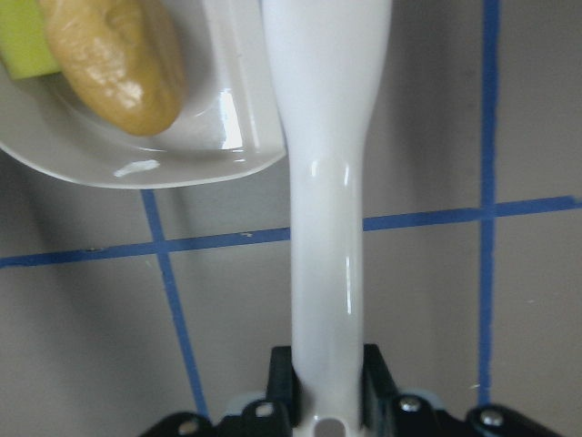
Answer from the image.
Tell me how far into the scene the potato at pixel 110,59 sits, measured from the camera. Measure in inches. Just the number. 8.5
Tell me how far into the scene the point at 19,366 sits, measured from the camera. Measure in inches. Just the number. 15.3
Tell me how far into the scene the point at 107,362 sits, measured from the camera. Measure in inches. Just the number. 14.8
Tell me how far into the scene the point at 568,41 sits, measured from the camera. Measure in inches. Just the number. 9.8
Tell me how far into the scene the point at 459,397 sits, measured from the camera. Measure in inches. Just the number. 13.5
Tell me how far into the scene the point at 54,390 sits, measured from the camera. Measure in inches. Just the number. 15.5
